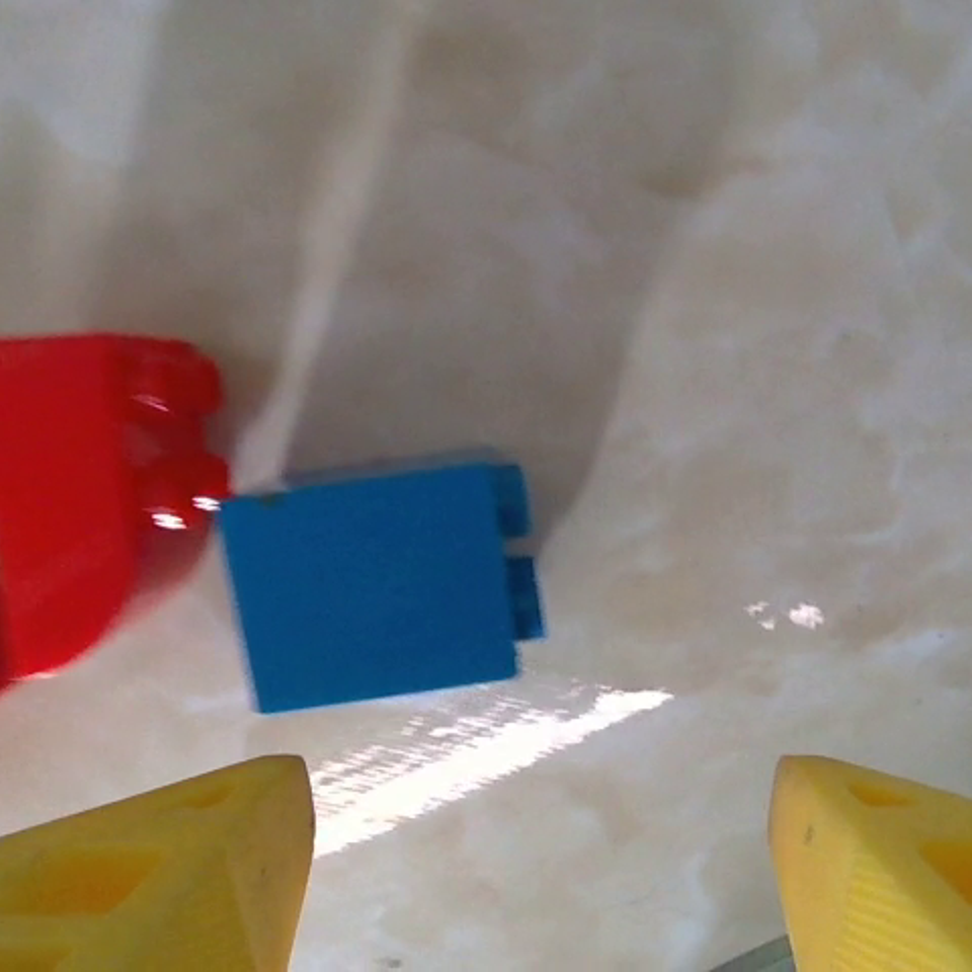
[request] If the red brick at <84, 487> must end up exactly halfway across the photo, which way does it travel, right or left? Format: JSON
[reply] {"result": "right"}
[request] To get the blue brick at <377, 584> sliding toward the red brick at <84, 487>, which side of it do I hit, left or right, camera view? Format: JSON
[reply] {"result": "right"}
